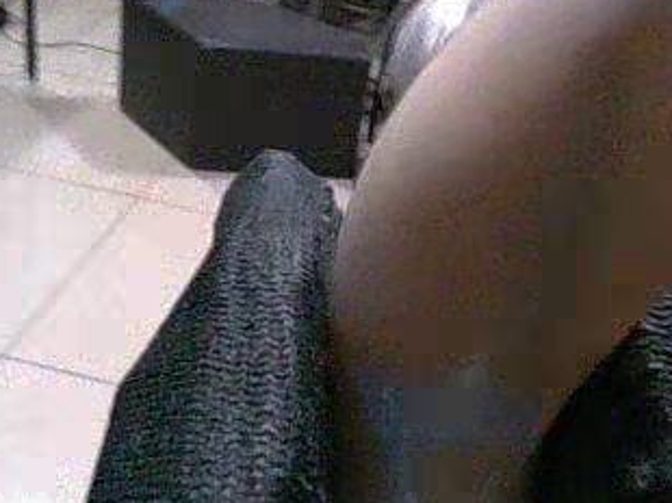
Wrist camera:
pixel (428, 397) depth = 6.7 cm
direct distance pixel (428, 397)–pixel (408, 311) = 0.8 cm
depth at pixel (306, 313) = 6.4 cm
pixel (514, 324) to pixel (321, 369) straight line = 1.4 cm
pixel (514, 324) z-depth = 6.1 cm
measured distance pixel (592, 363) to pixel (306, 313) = 2.1 cm
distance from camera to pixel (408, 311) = 6.4 cm
